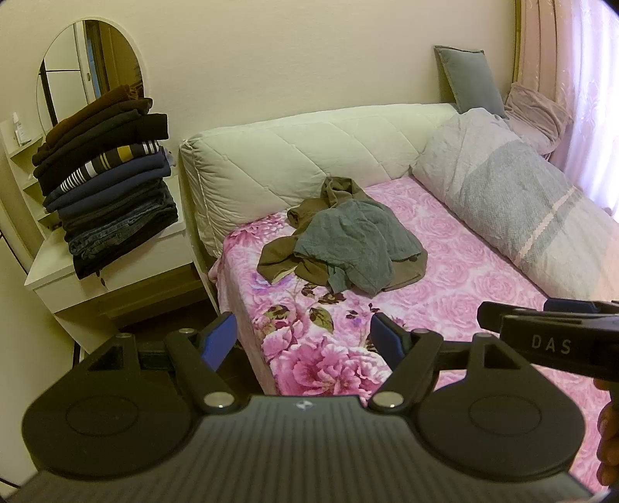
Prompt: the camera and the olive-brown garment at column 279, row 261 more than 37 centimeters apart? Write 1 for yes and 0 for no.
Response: 1

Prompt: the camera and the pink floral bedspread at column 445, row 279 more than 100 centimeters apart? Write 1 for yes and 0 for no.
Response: 0

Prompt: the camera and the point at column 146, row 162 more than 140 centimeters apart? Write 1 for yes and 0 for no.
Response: 0

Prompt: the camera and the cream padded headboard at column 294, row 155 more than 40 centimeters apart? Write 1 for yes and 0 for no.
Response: 1

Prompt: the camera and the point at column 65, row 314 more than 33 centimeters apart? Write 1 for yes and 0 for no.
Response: 1

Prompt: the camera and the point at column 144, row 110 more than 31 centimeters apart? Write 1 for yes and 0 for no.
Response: 1

